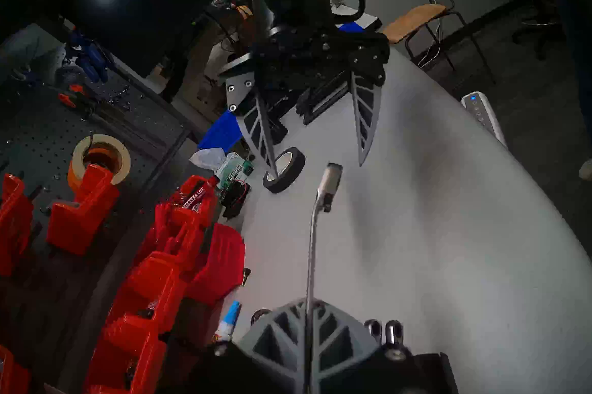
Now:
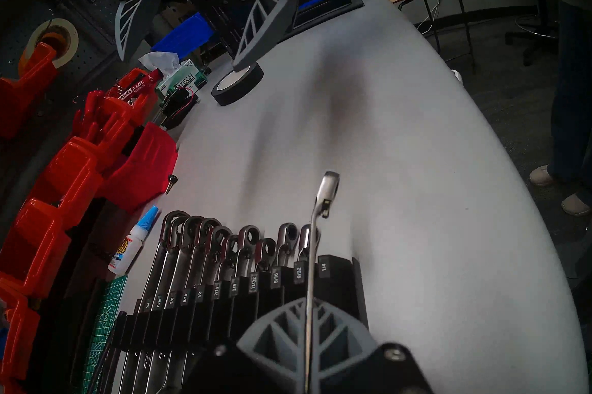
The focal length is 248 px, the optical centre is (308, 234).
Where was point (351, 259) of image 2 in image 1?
[441, 350]
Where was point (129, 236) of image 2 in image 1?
[217, 332]
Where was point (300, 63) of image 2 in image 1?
[337, 143]
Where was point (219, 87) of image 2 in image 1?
[269, 178]
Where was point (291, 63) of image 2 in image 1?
[328, 144]
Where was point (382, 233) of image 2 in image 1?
[465, 321]
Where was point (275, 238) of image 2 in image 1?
hidden
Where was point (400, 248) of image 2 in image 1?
[485, 335]
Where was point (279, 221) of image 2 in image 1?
[360, 313]
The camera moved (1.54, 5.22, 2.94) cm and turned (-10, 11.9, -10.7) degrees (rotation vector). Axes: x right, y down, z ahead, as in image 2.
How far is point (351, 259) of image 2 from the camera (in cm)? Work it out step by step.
Match in image 1: (441, 350)
Lens distortion: too large to triangulate
Estimated depth ≈ 18.1 cm
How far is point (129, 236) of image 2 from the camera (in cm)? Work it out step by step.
Match in image 1: (217, 332)
Lens distortion: too large to triangulate
Estimated depth ≈ 32.2 cm
